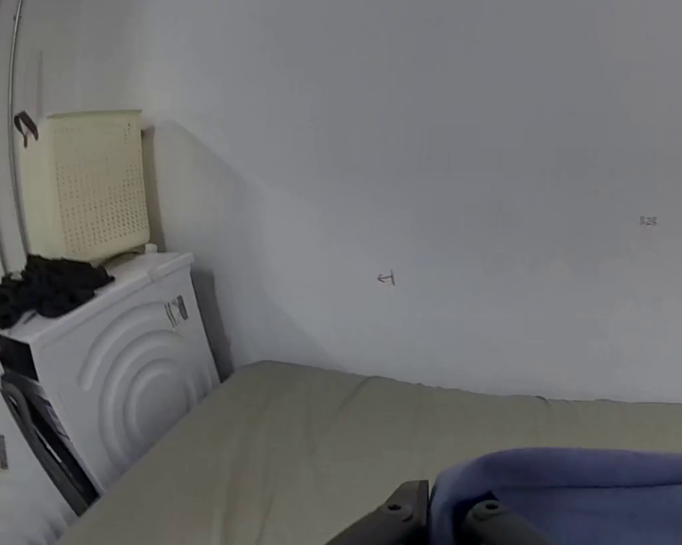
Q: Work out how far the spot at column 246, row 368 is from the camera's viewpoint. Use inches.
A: It's roughly 43.9in from the lens.
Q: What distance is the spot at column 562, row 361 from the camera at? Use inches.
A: It's about 32.7in away.
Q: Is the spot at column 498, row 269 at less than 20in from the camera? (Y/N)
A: N
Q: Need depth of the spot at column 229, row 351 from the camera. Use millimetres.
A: About 1370mm from the camera.
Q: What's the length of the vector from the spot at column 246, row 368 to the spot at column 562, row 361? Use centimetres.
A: 89.7cm or so.
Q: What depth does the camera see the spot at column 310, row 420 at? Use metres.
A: The spot at column 310, row 420 sits about 0.853m away.
